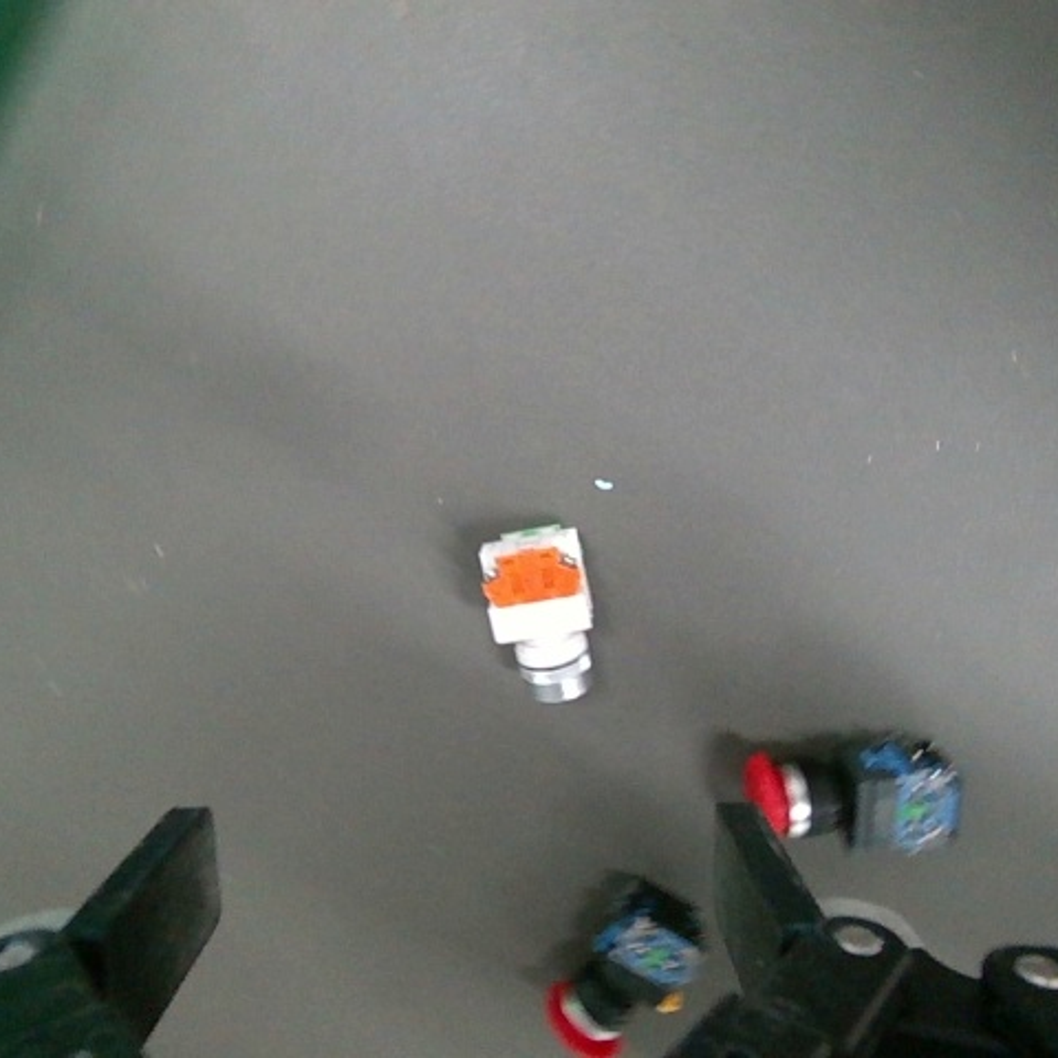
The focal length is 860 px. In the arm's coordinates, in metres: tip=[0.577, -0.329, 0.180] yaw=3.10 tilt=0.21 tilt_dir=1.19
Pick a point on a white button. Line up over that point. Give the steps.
White button: at (543, 607)
Where the gripper would land: (523, 586)
Error right in the picture ≈ 0.007 m
Error up in the picture ≈ -0.008 m
Picture right, in the arm's axes = (cos(yaw), sin(yaw)) = (cos(3.10), sin(3.10)) = (-0.999, 0.042)
Picture up, in the arm's axes = (-sin(yaw), cos(yaw)) = (-0.042, -0.999)
Move = error right × picture right + error up × picture up = 0.007 × (-0.999, 0.042) + (-0.008) × (-0.042, -0.999) = (-0.007, 0.008) m
Goal = tip + move = (0.577, -0.329) + (-0.007, 0.008) = (0.570, -0.321) m
Length of the move = √((-0.007)² + 0.008²) = 0.011 m
Already lined up (within 0.02 m)? 0.011 < 0.02, so yes
